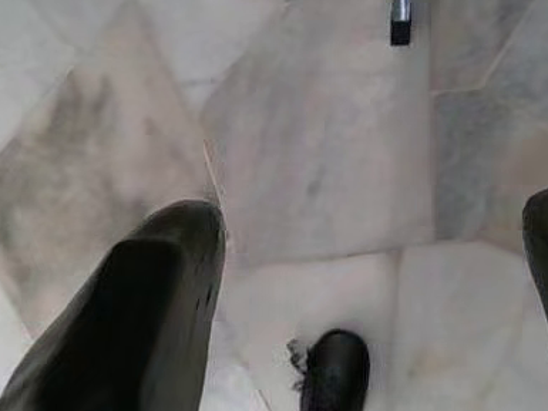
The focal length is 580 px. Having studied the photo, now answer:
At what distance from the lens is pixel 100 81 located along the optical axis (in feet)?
2.452

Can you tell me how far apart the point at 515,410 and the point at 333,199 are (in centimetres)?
30.5

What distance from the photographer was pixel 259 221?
690 mm

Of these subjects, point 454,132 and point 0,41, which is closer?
point 454,132

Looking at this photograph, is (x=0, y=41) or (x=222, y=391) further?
(x=0, y=41)

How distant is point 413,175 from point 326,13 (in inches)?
8.65

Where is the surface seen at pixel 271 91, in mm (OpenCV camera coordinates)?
(-4, -137, 696)

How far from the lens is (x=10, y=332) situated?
0.755m

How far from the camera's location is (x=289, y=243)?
68.1 cm

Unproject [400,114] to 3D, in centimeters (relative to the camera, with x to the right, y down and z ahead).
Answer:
(14.6, -10.5, 66.2)

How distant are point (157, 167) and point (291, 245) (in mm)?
194

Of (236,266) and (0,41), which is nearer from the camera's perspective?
(236,266)

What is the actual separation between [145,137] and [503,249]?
44.5 centimetres

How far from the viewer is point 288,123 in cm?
68.9

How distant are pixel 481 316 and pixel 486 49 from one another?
0.301m

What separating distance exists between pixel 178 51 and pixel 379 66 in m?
0.250

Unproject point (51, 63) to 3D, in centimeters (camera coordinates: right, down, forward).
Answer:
(-29.2, -18.7, 76.7)

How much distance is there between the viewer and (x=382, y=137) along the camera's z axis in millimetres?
665

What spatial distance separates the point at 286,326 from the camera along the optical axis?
26.60 inches

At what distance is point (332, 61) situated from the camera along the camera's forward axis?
2.237 feet

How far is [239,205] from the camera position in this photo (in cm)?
69.6
